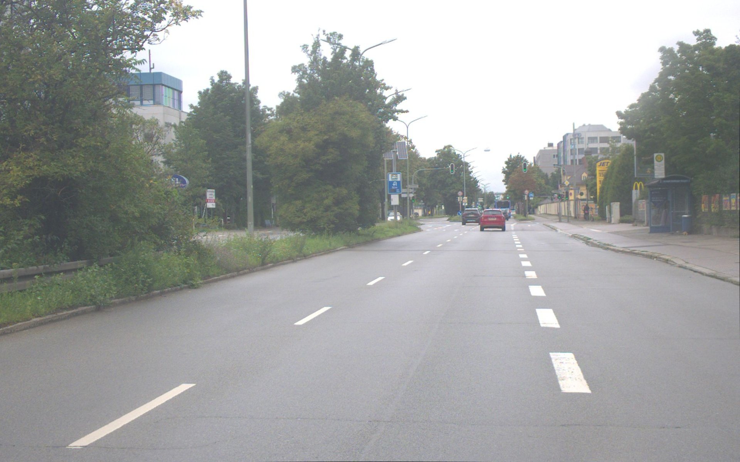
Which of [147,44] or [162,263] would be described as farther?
[162,263]

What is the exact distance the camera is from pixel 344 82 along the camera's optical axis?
53455 mm

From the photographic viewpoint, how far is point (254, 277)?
28650 millimetres

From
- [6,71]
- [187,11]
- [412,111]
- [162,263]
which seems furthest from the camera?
[412,111]

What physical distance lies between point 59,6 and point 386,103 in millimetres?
36038

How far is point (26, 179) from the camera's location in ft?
59.0

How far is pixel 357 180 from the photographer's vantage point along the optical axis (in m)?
53.3

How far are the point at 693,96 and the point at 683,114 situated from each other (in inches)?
80.4

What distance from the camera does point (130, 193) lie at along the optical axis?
74.2ft

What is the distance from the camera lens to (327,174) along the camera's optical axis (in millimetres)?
53725

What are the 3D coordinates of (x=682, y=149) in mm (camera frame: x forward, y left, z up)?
(63701, -15187, 3700)

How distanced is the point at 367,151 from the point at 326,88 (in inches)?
161

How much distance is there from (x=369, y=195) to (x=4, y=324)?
3789 centimetres

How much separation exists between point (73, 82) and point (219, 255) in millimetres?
7840

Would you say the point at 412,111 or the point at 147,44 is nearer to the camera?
the point at 147,44

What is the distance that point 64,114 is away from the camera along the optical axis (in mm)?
20073

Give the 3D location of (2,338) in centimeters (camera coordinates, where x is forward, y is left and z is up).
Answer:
(1527, 422, -129)

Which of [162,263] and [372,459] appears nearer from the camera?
[372,459]

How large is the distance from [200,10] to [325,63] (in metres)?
34.2

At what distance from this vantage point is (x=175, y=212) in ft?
83.2

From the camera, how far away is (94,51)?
18996 millimetres

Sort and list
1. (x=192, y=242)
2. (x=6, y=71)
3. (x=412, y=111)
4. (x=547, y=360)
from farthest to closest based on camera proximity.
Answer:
(x=412, y=111) > (x=192, y=242) > (x=6, y=71) > (x=547, y=360)

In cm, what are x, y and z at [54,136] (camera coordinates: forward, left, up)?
(1903, 450, 128)
